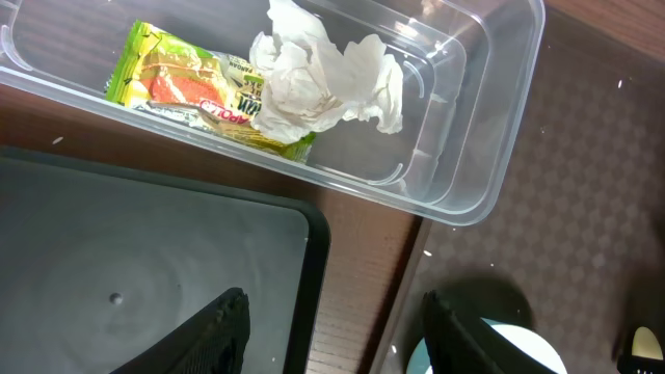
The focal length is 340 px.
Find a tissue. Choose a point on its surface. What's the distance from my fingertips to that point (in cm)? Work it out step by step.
Where the fingertips would meet: pixel (331, 306), depth ≈ 9.5 cm
Tissue: pixel (326, 87), depth ≈ 19.4 cm
Forward = object depth − fingertip depth = 19.4 − 9.5 = 9.9 cm
Right of the fingertips ≈ -0.4 cm
Down from the fingertips ≈ -9.1 cm
Distance = √(forward² + right² + down²) = √(9.9² + (-0.4)² + (-9.1)²) = 13.5 cm
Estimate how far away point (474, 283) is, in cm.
27.8
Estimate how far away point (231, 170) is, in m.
0.247
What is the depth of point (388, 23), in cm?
26.0
